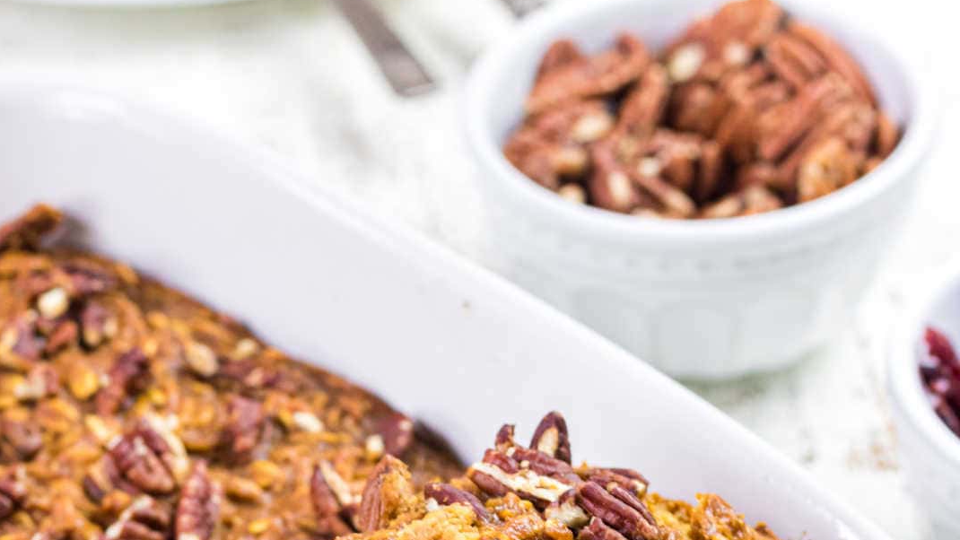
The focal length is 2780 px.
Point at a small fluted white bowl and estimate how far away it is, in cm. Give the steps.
Position in the image: (691, 263)
Endpoints: (471, 147), (875, 266)
Apparent size = √((875 - 471)² + (266 - 147)²) = 421 px
True size ≈ 9.9 cm
Depth = focal length × true size / apparent size = 2780 × 9.9 / 421 = 65.4 cm
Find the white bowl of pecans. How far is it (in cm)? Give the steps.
Position in the image: (695, 171)
Endpoints: (469, 142), (909, 196)
Apparent size = √((909 - 469)² + (196 - 142)²) = 443 px
True size ≈ 10.6 cm
Depth = focal length × true size / apparent size = 2780 × 10.6 / 443 = 66.5 cm
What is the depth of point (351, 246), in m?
0.61
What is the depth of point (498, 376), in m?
0.59
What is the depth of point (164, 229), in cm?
64.3
